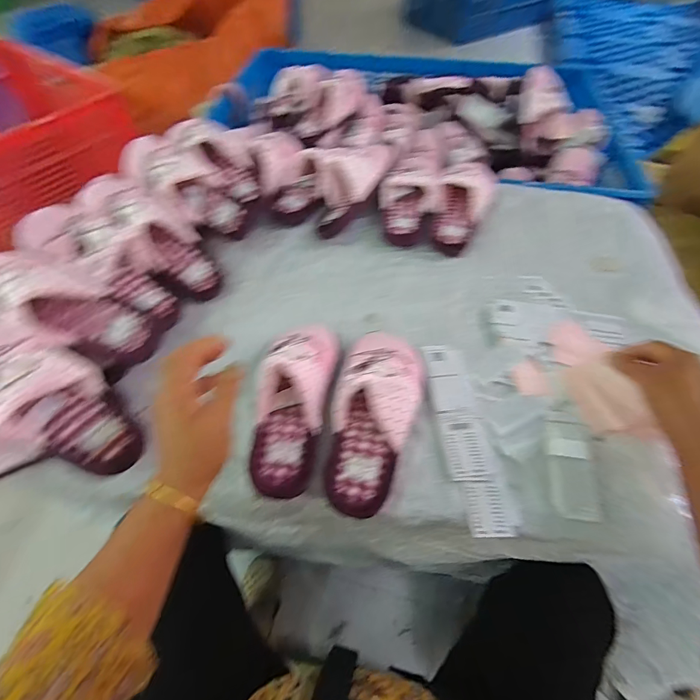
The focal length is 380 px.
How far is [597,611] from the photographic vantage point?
0.438 m

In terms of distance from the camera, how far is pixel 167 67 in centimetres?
132.5

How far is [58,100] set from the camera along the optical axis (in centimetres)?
121.8

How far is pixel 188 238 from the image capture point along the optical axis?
59.4 cm

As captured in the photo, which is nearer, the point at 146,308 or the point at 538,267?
the point at 146,308

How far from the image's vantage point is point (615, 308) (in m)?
0.585

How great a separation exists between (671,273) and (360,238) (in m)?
0.541

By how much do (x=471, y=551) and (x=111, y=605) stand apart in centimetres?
38.5

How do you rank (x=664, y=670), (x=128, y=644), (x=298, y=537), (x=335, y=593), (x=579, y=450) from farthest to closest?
(x=335, y=593) > (x=664, y=670) > (x=298, y=537) > (x=579, y=450) > (x=128, y=644)

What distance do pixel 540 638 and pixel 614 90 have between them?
84.85 inches

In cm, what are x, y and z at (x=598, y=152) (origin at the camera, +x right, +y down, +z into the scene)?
(53.5, -42.6, 80.8)

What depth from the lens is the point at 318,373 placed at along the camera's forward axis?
1.507 ft

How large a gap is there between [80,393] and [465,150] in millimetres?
966

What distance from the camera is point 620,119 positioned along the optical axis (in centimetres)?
165.9

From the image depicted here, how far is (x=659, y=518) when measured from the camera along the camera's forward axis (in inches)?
14.99

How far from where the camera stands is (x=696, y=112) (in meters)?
1.506

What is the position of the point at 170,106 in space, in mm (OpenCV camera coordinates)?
(-674, -912, 1407)

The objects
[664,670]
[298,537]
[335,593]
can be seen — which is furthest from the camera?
[335,593]

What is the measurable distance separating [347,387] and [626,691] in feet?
2.238

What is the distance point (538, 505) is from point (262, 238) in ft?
1.886

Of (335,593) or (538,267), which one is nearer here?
(538,267)

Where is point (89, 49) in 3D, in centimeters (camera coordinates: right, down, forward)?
(-114.8, -132.3, 165.3)

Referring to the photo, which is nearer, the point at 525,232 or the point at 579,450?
the point at 579,450
